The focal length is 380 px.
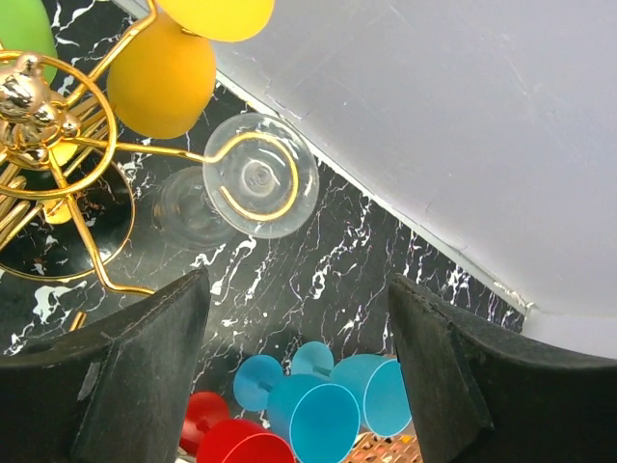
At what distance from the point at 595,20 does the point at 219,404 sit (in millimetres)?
562

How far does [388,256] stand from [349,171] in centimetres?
16.2

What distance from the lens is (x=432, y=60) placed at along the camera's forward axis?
41.6cm

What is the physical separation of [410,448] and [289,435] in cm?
37.8

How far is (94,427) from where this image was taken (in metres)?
0.07

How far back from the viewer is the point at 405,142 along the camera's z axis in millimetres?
547

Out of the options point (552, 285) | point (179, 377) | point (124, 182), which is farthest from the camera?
point (552, 285)

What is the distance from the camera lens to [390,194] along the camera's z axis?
66.5cm

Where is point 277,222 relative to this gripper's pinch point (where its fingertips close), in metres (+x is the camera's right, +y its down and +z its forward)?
(-0.011, -0.025, 0.057)

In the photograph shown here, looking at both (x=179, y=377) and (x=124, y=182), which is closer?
(x=179, y=377)

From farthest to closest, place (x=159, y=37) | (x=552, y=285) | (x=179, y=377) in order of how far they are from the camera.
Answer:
1. (x=552, y=285)
2. (x=159, y=37)
3. (x=179, y=377)

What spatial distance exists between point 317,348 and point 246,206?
413 millimetres

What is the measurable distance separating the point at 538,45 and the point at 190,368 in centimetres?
41.9

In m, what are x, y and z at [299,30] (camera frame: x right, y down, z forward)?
(-0.003, -0.241, 0.444)

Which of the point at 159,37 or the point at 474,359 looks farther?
the point at 159,37

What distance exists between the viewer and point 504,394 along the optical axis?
0.06 meters

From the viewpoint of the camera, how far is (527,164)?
498 mm

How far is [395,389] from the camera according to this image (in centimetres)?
45.2

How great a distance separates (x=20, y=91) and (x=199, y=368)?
1.343 feet

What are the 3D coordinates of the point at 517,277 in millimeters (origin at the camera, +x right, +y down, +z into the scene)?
(455, 91, 789)

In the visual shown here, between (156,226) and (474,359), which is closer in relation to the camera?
(474,359)

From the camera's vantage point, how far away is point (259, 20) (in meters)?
0.21

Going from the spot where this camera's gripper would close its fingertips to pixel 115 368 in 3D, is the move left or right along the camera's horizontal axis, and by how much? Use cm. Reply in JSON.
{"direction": "left", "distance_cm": 3.7}

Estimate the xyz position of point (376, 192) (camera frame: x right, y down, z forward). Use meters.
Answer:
(0.130, -0.072, 0.656)

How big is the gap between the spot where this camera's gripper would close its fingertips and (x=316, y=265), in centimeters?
43.4

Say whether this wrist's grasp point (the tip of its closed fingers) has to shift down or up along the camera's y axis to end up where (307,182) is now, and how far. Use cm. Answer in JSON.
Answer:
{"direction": "up", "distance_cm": 4.8}

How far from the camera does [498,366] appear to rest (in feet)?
0.22
